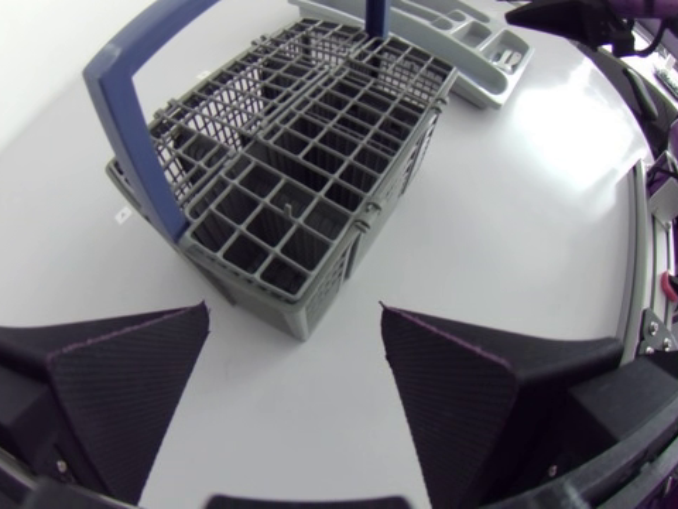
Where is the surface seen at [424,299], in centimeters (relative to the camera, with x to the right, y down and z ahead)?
(7.1, 3.7, 25.7)

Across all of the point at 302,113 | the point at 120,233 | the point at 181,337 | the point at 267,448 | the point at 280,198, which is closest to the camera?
the point at 181,337

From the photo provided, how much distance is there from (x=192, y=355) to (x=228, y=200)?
0.08 m

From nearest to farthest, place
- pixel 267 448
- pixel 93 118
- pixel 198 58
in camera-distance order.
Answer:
pixel 267 448 → pixel 93 118 → pixel 198 58

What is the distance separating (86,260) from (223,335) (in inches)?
6.69

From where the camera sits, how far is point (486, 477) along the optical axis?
0.04 metres

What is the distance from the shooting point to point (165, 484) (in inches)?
6.99

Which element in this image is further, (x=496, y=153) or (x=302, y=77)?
(x=496, y=153)

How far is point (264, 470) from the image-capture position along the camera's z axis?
0.19 metres

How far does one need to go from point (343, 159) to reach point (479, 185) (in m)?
0.21

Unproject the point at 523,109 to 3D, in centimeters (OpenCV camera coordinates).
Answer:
(27.4, -20.1, 37.6)

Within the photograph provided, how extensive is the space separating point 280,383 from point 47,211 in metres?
0.34

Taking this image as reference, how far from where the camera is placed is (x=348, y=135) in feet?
0.55

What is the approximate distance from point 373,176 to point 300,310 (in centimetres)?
7.4

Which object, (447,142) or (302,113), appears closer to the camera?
(302,113)

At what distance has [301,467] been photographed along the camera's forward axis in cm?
19.8

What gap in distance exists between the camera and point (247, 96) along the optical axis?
0.18 meters

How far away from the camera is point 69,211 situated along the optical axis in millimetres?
268

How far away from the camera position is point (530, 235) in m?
0.29

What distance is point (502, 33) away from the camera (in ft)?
1.38

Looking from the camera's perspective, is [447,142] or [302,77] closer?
[302,77]

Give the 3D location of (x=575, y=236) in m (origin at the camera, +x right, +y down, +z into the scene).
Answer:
(0.272, -0.014, 0.293)

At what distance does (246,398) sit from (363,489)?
0.12m
